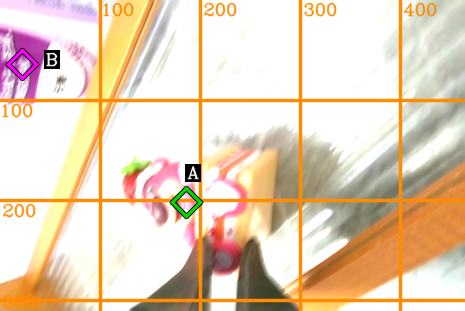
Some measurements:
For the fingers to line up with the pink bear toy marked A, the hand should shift 18 mm to the left.
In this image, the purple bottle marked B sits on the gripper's left.
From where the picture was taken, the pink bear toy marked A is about 145 mm away.
